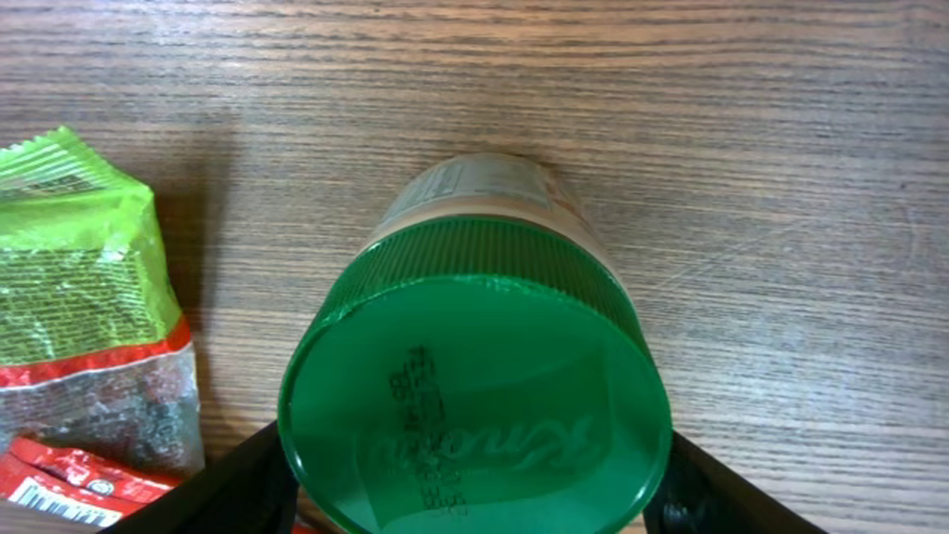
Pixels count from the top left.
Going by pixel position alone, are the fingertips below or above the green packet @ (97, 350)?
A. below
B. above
A

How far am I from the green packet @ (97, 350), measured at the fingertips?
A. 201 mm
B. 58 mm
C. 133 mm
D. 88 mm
C

